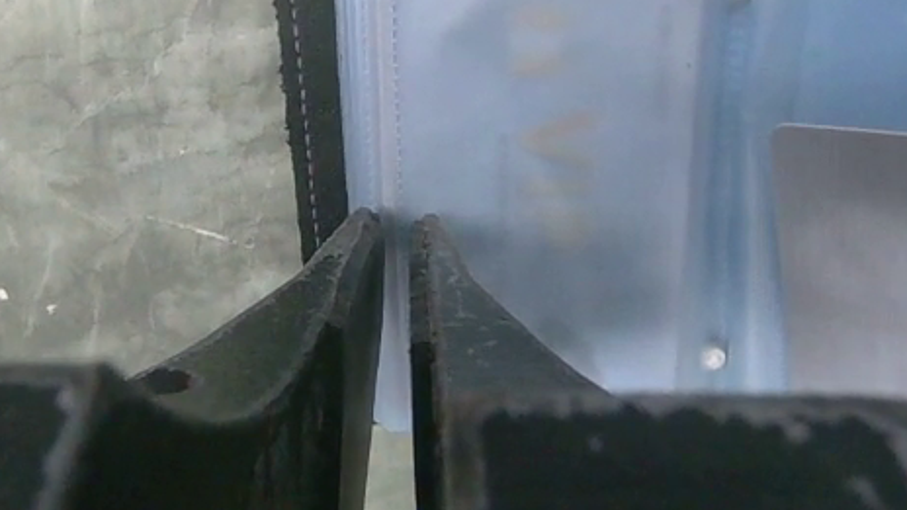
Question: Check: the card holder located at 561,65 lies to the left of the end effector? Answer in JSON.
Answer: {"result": false}

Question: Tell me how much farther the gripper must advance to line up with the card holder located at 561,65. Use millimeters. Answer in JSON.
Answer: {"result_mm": 22}

